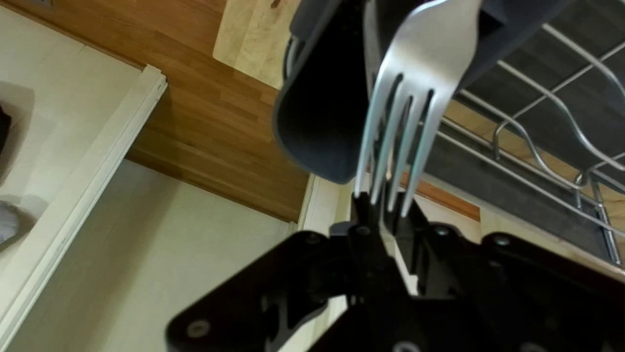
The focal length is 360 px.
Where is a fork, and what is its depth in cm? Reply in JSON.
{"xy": [430, 52], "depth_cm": 11.4}
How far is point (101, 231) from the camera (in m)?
2.240
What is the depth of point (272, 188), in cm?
238.2
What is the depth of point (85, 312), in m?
2.015
